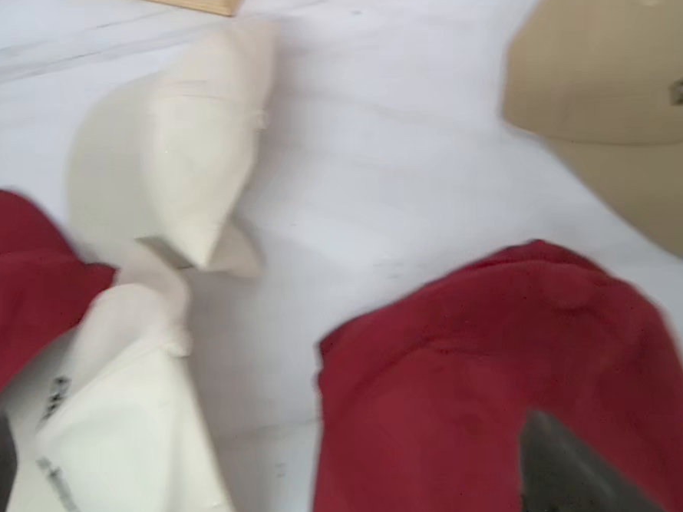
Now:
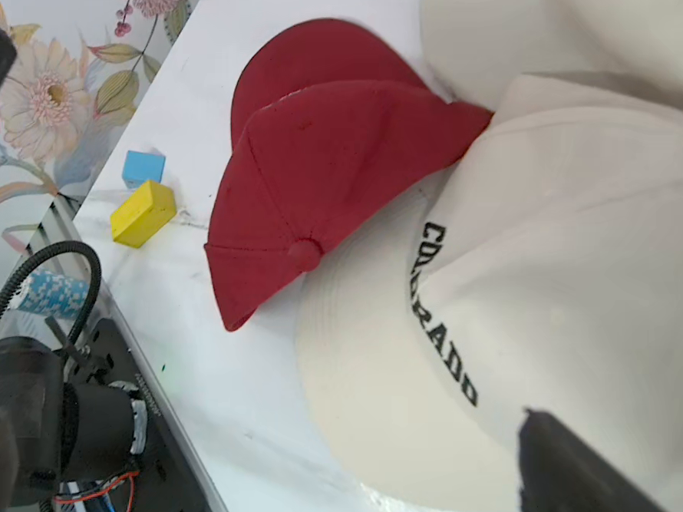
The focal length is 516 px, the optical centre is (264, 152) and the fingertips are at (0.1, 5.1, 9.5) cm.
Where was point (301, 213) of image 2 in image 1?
out of view
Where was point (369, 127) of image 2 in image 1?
[3, 307]
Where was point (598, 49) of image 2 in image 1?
[163, 231]
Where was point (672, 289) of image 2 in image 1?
[154, 418]
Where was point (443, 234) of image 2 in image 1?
[67, 387]
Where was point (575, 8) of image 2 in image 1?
[149, 200]
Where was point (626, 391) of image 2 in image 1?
[144, 492]
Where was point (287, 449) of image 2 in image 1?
out of view
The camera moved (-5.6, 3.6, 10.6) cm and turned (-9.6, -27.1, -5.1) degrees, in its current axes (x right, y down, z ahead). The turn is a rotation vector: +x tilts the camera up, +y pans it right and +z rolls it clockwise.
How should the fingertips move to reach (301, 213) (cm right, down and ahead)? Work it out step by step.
In image 1: out of view, so can't triangulate
Depth ≈ 27.1 cm
Right of the camera ≈ 2.0 cm
Down from the camera ≈ 3.0 cm
Offset = (right, down, depth) - fingertips = (2.0, 3.0, 27.1) - (0.1, 5.1, 9.5) = (1.9, -2.1, 17.6) cm
If I closed now, would that point be between the fingertips? no
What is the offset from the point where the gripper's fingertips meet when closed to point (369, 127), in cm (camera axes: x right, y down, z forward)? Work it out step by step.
In image 1: (3, 307)
Lens distortion: small
Without the rotation = (3, 307) rotated by (9.6, 27.1, 5.1) degrees = (263, 193)
Disparity in x = 263 - 369 = -106 px
Pixels from centre = 263 - 264 = -1 px
Depth = (focal length * move right - pixels from centre * move ahead) / disparity = (516 * (-5.6) - (-1) * 10.6) / (-106) = (-2889.6 - (-10.6)) / (-106) = -2879 / (-106) = 27.2 cm
Right of the camera = (x - centre x) * depth / focal length = (369 - 264) * 27.2 / 516 = 5.5 cm
Down from the camera = (y - centre y) * depth / focal length = (127 - 152) * 27.2 / 516 = -1.3 cm
Offset = (right, down, depth) - fingertips = (5.5, -1.3, 27.2) - (0.1, 5.1, 9.5) = (5.4, -6.4, 17.7) cm
If I closed now, would that point be between the fingertips? no
